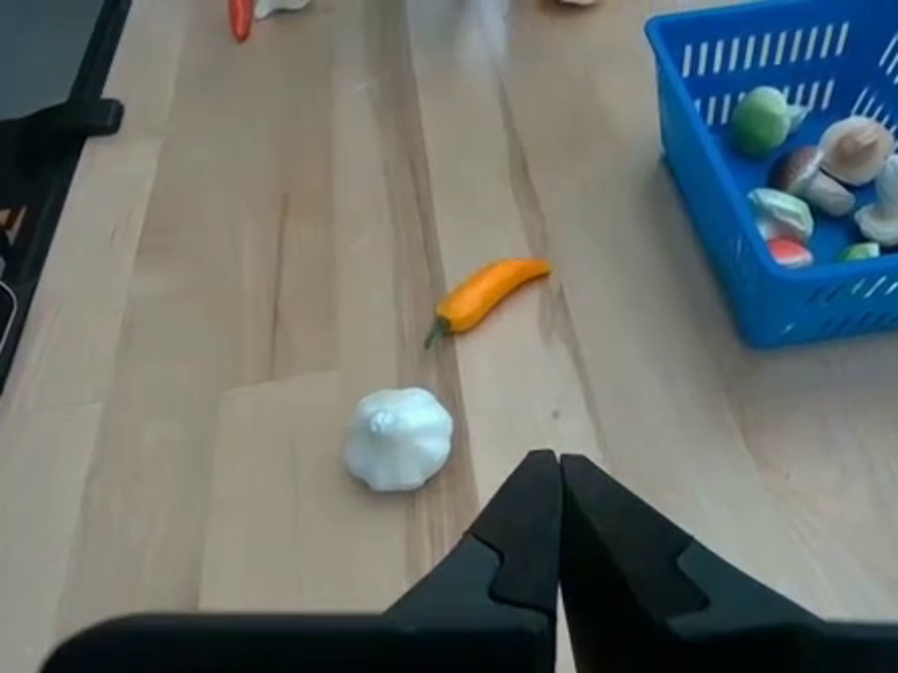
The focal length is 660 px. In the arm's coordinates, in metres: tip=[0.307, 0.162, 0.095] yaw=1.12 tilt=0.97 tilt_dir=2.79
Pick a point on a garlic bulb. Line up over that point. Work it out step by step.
Garlic bulb: at (402, 422)
Going straight down, the gripper lands at: (591, 627)
Gap right in the picture ≈ -0.053 m
Gap up in the picture ≈ 0.057 m
Picture right, in the arm's axes = (cos(yaw), sin(yaw)) = (cos(1.12), sin(1.12)) = (0.436, 0.900)
Picture up, in the arm's axes = (-sin(yaw), cos(yaw)) = (-0.900, 0.436)
Move = gap right * picture right + gap up * picture up = -0.053 * (0.436, 0.900) + 0.057 * (-0.900, 0.436) = (-0.074, -0.023) m
Goal = tip + move = (0.307, 0.162) + (-0.074, -0.023) = (0.233, 0.139) m
Distance to move = sqrt((-0.074)^2 + (-0.023)^2) = 0.077 m
Lined up to begin with (within 0.02 m)? 0.077 >= 0.02, so no
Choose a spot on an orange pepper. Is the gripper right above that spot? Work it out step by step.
Orange pepper: at (501, 278)
Going straight down, the gripper lands at: (591, 627)
Gap right in the picture ≈ -0.024 m
Gap up in the picture ≈ 0.130 m
Picture right, in the arm's axes = (cos(yaw), sin(yaw)) = (cos(1.12), sin(1.12)) = (0.436, 0.900)
Picture up, in the arm's axes = (-sin(yaw), cos(yaw)) = (-0.900, 0.436)
Move = gap right * picture right + gap up * picture up = -0.024 * (0.436, 0.900) + 0.130 * (-0.900, 0.436) = (-0.127, 0.035) m
Goal = tip + move = (0.307, 0.162) + (-0.127, 0.035) = (0.180, 0.197) m
Distance to move = sqrt((-0.127)^2 + 0.035^2) = 0.132 m
Lined up (within 0.02 m)? 0.132 >= 0.02, so no
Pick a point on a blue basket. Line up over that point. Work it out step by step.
Blue basket: at (862, 57)
Going straight down, the gripper lands at: (591, 627)
Gap right in the picture ≈ 0.140 m
Gap up in the picture ≈ 0.231 m
Picture right, in the arm's axes = (cos(yaw), sin(yaw)) = (cos(1.12), sin(1.12)) = (0.436, 0.900)
Picture up, in the arm's axes = (-sin(yaw), cos(yaw)) = (-0.900, 0.436)
Move = gap right * picture right + gap up * picture up = 0.140 * (0.436, 0.900) + 0.231 * (-0.900, 0.436) = (-0.147, 0.227) m
Goal = tip + move = (0.307, 0.162) + (-0.147, 0.227) = (0.160, 0.389) m
Distance to move = sqrt((-0.147)^2 + 0.227^2) = 0.270 m
Lined up to begin with (within 0.02 m)? 0.270 >= 0.02, so no
